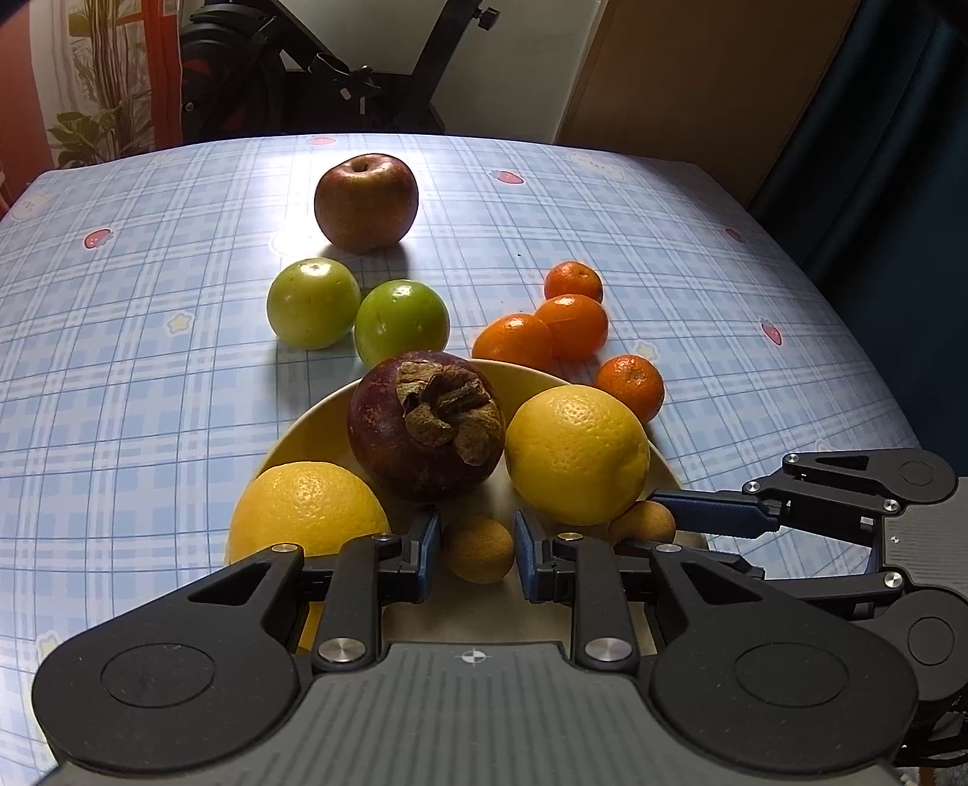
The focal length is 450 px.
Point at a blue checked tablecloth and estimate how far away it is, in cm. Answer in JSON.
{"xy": [151, 393], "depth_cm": 18.8}
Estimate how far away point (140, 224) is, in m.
0.25
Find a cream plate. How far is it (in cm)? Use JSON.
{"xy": [315, 423], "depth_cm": 17.4}
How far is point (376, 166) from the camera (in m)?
0.23
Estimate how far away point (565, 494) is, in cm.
15.9
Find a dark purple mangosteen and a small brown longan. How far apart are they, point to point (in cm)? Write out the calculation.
Dark purple mangosteen: pixel (423, 429), depth: about 14.8 cm
Small brown longan: pixel (477, 557), depth: about 14.3 cm
Offset in the image plane: about 4.6 cm
Depth offset = 14.8 - 14.3 = 0.5 cm
Distance = sqrt(offset in the image plane^2 + depth offset^2) = sqrt(4.6^2 + 0.5^2) = 4.6 cm
